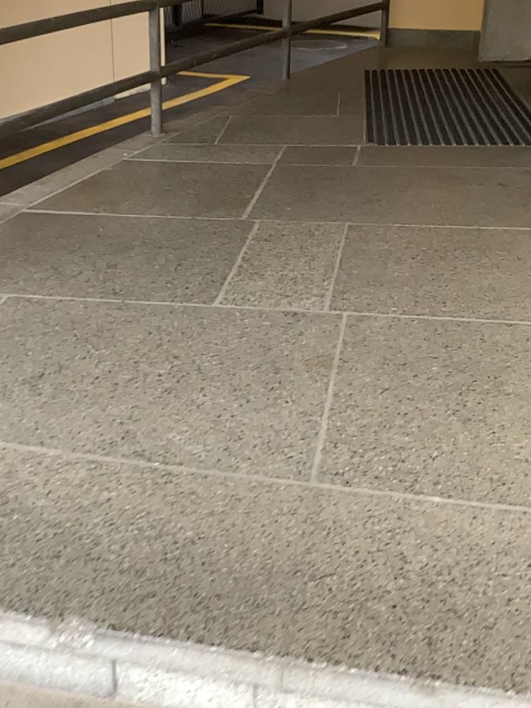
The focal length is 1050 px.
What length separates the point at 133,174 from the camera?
130 inches

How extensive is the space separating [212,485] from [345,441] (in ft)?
0.84

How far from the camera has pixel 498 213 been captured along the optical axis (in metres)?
2.96

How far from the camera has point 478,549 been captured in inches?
56.7

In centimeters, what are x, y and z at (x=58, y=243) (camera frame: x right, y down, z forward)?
(-53, -29, 269)

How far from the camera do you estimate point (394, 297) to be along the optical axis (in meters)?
2.34

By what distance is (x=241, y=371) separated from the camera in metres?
1.97

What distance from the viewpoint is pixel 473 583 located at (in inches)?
53.9

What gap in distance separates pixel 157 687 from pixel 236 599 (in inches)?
6.1

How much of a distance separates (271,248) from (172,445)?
3.47ft

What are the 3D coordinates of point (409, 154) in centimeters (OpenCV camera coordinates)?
(49, -68, 361)

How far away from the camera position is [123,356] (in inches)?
79.8

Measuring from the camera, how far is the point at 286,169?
11.2 feet

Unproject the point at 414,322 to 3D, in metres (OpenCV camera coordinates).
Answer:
(0.31, -0.07, 2.21)

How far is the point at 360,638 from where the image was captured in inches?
50.0
